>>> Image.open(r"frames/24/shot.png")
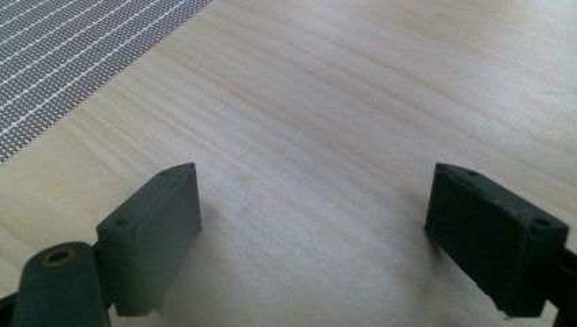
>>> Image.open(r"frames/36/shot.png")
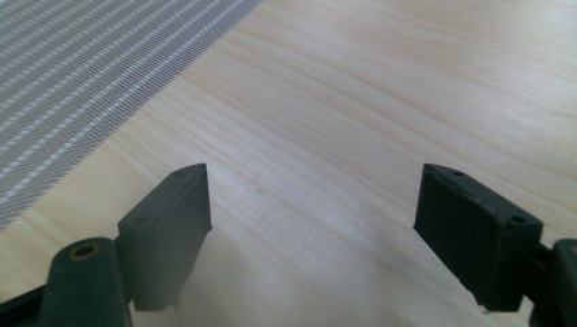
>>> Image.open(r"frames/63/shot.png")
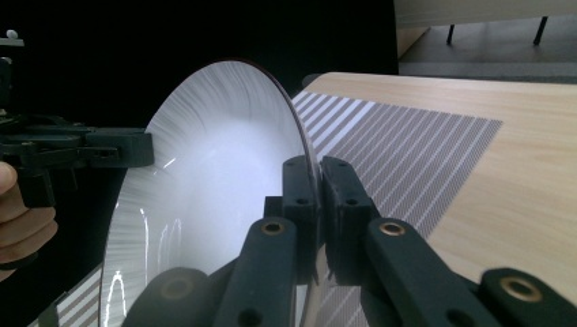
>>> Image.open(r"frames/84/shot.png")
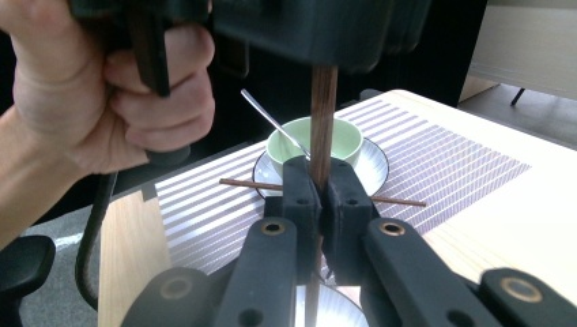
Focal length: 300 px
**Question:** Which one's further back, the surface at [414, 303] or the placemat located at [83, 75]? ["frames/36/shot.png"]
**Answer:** The farther one is the placemat located at [83, 75].

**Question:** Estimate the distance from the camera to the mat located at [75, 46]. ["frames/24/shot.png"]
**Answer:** About 14.5 centimeters from the camera.

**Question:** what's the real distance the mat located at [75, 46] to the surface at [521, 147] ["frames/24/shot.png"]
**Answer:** I get 20.7 centimeters.

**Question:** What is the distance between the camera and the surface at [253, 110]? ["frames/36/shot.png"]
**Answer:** About 15.3 centimeters from the camera.

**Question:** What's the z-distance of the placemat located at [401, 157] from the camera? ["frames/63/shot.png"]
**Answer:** Estimated at 31.4 centimeters.

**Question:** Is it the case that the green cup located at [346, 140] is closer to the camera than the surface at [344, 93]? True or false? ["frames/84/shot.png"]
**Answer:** True.

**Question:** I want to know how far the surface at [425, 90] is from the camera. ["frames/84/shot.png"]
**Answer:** Around 148.3 centimeters.

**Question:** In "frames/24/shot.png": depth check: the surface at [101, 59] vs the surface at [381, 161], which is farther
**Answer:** It's the surface at [101, 59].

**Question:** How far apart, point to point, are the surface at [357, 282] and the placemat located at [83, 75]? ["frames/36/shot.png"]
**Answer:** Around 18.1 centimeters.

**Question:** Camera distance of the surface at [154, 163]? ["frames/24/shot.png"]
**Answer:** Roughly 11.4 centimeters from the viewpoint.

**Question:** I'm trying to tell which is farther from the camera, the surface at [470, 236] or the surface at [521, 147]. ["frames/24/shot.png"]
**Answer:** The surface at [521, 147] sits farther back.

